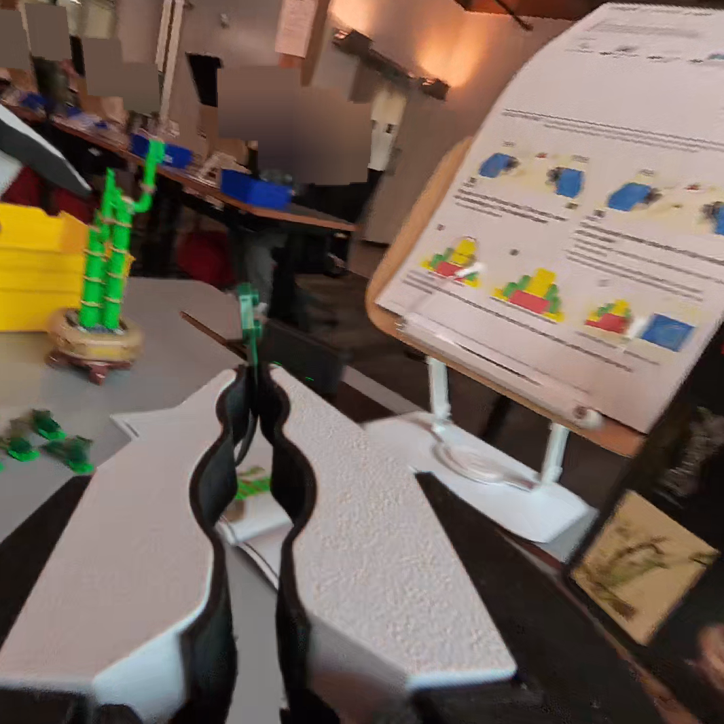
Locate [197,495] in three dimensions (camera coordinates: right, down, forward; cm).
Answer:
(-2.9, 2.3, 8.7)

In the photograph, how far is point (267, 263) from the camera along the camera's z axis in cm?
314.0

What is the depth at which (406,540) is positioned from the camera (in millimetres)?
83

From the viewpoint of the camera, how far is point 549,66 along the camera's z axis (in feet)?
2.10

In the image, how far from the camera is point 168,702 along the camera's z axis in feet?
0.21

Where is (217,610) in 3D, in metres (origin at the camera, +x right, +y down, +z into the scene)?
(-0.020, 0.033, 0.067)

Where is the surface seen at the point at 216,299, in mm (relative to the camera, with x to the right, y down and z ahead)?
(-274, -106, 970)

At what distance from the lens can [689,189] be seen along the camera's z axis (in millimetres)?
531

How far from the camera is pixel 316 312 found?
153.16 inches

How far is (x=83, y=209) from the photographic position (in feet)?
12.15

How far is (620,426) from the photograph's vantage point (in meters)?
0.50

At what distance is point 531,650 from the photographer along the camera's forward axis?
6.9 cm
